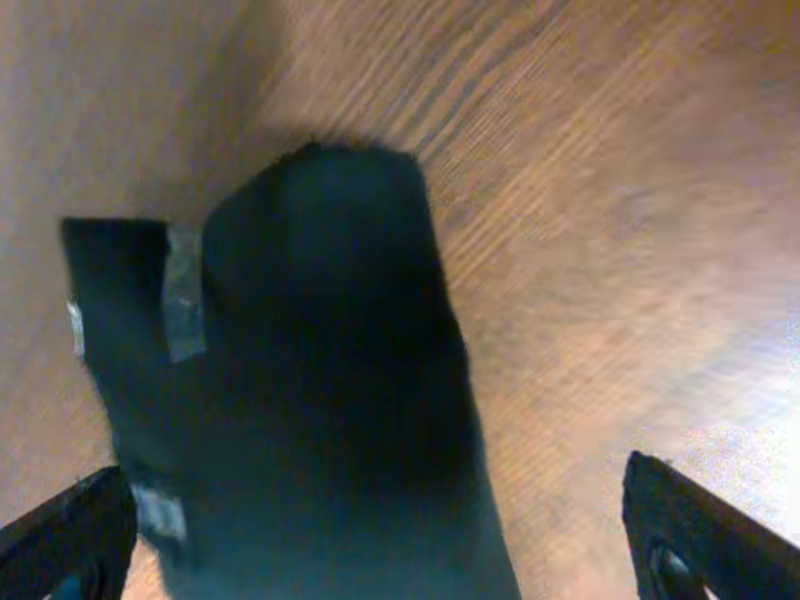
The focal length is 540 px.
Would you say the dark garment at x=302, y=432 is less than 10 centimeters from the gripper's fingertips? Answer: yes
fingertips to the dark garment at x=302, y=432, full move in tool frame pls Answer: left by 1.5 centimeters, down by 2.5 centimeters, forward by 4.9 centimeters
